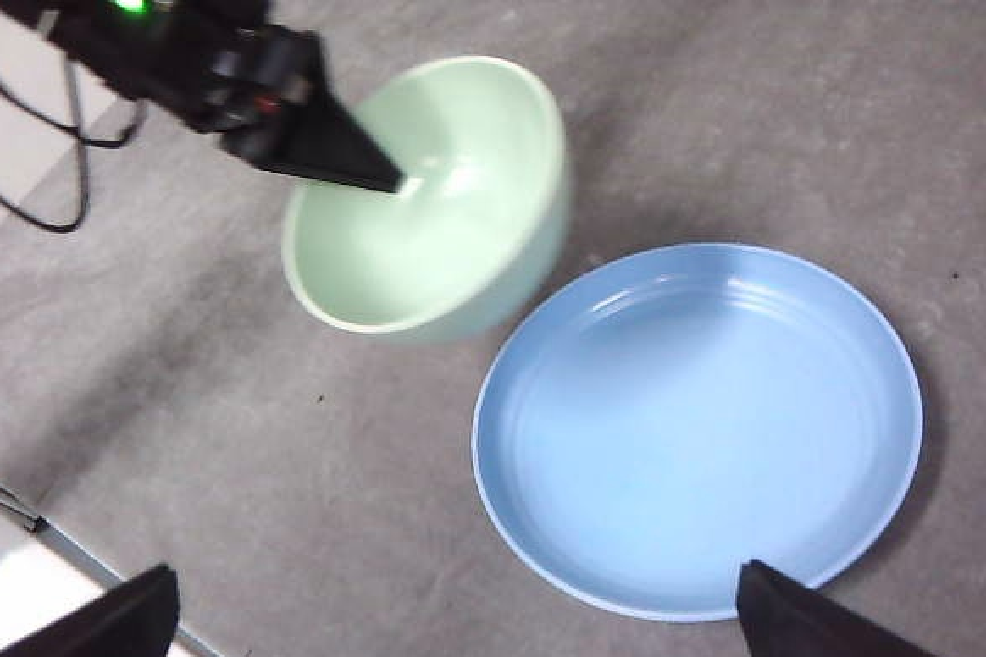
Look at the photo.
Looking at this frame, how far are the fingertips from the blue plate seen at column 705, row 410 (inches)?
Approximately 11.0 in.
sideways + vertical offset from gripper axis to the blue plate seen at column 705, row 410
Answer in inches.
The gripper should go 4.8 in to the right and 2.6 in down.
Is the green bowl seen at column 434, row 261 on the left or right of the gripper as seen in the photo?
Left for the green bowl seen at column 434, row 261.
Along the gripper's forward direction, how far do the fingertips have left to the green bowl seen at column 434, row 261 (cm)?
Still 28.8 cm.
